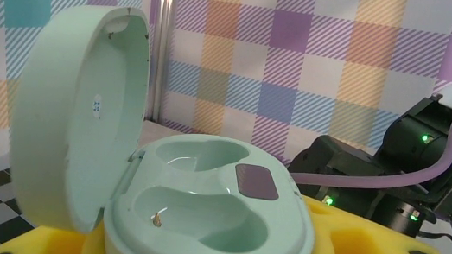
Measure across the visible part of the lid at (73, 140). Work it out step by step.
Actual size ≈ 4.6 cm
Edges: (61, 228), (93, 6)
Size in pixels = √((93 − 61)² + (228 − 6)²) = 224 px
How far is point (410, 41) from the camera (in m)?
0.68
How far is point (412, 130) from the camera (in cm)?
30.1
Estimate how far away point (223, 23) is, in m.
0.86
